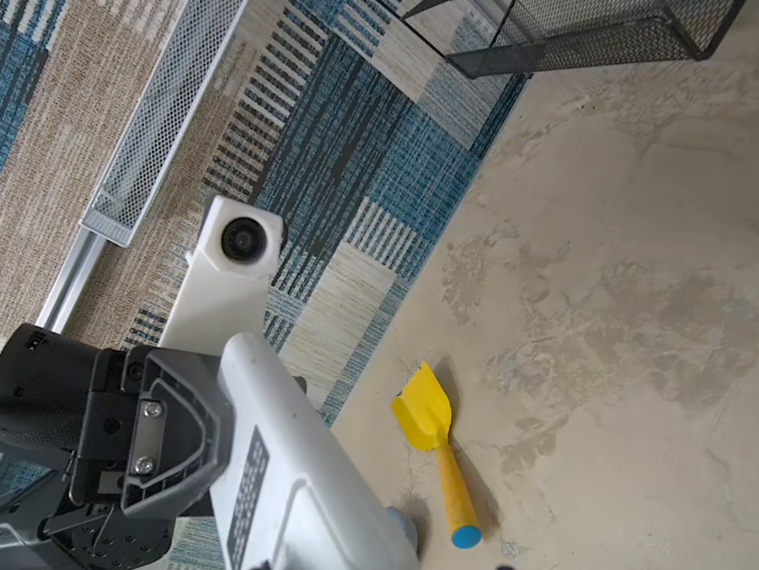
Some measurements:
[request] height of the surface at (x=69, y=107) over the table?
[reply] 45.9 cm.
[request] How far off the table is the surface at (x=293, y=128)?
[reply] 23.0 cm.
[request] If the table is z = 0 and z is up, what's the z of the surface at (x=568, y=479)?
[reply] 0.0 cm.
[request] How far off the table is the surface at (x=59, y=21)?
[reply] 49.6 cm.
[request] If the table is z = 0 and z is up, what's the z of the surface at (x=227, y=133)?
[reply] 29.9 cm.
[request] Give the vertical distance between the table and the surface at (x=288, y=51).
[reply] 27.6 cm.
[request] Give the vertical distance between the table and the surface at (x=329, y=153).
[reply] 17.3 cm.
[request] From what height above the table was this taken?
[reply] 31.4 cm.
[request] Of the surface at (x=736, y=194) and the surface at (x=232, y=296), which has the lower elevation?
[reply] The surface at (x=736, y=194).
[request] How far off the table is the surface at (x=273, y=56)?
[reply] 29.0 cm.
